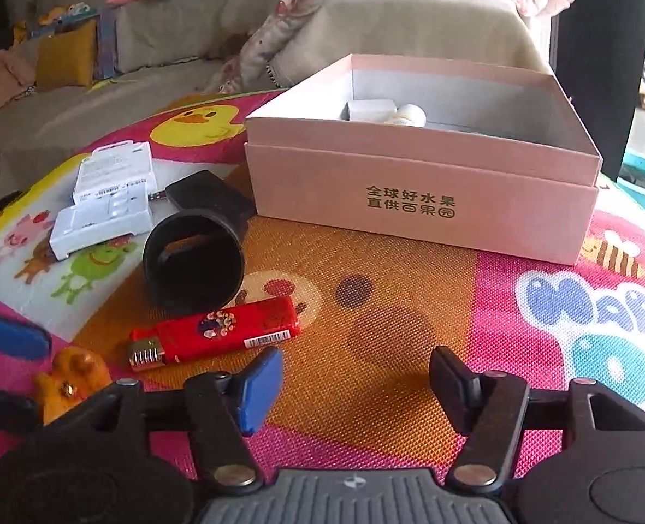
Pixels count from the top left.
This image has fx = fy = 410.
Is the surface at (597, 176) more than 40 centimetres from where the picture was taken? (yes/no)

No.

Give me the depth of the surface at (379, 456). Roughly is fine. Spell it out.

Thirteen centimetres.

How far is the surface at (45, 302) from where the picture was taken? Roughly is fine. Spell it out.

Twenty-one centimetres.

What is the distance between the camera and the surface at (360, 406)? Roughly is fine. Spell it out.

Fifteen centimetres.

how far between the surface at (81, 231) and the surface at (620, 117)
Roughly is fine. Spell it out.

One hundred fourteen centimetres.

For this image, determine the depth of the surface at (217, 269). Roughly is fine. Spell it out.

Twenty centimetres.

Could you tell me how far apart the surface at (597, 176) and the surface at (217, 269) really are? Roughly is fine. Spell it out.

Twenty centimetres.

what is distance of the surface at (620, 117) to the camera
Roughly is fine. Spell it out.

Eighty centimetres.

